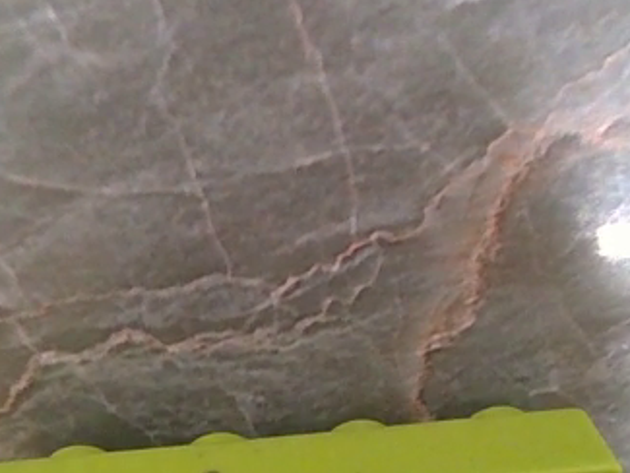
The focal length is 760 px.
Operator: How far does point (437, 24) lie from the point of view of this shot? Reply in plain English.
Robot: The depth is 0.070 meters.
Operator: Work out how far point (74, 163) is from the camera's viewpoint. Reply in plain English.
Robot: Around 0.073 meters.
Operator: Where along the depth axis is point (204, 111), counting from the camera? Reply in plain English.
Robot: About 0.072 meters.
